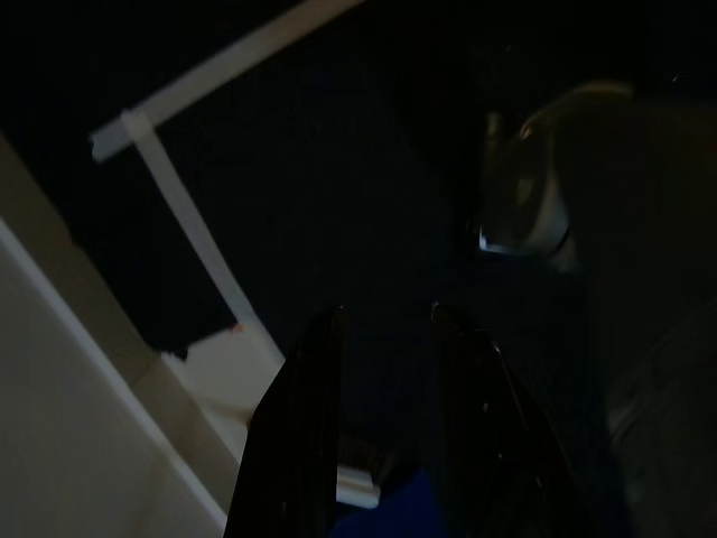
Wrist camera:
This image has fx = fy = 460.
The point at (337, 84) has a depth from the camera of 21.2 in.
The point at (342, 211) lies at roughly 23.5 in from the camera.
From where the picture was taken, the point at (250, 68) is about 21.1 in away.
The camera is separated from the point at (314, 157) by 22.6 in.
The point at (159, 432) lies at roughly 24.9 in from the camera.
The point at (132, 332) has a depth from the camera of 25.7 in.
From the viewpoint of this photo, the point at (115, 379) is 23.8 in away.
